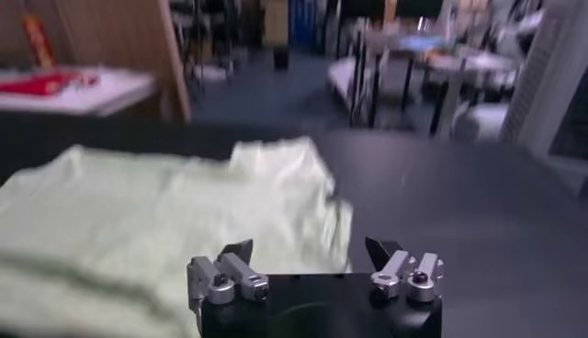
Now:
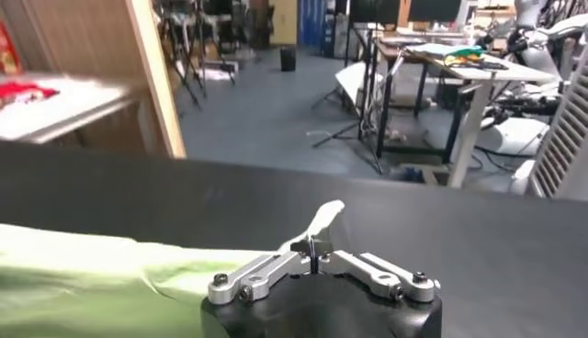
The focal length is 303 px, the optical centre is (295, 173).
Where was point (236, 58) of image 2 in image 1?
[230, 56]
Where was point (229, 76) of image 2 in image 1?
[225, 73]
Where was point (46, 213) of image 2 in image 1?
[137, 151]
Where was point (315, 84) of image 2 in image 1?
[308, 80]
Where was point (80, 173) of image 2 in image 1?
[148, 129]
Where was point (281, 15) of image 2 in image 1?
[273, 16]
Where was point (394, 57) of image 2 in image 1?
[381, 51]
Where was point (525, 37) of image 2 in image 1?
[497, 32]
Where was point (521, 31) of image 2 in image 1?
[493, 28]
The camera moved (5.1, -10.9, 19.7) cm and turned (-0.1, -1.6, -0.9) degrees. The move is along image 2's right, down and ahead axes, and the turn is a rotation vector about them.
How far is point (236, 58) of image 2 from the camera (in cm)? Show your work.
Match in image 1: (230, 56)
Lens distortion: small
Corrected for the turn = (230, 56) rotated by (0.1, 1.6, 0.9) degrees = (241, 55)
Parallax in x = 241 - 236 = 5 px, too small to triangulate
Depth ~ 538.6 cm
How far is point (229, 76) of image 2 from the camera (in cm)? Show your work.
Match in image 1: (225, 73)
Lens distortion: small
Corrected for the turn = (225, 73) rotated by (0.1, 1.6, 0.9) degrees = (235, 72)
Parallax in x = 235 - 229 = 6 px, too small to triangulate
Depth ~ 451.0 cm
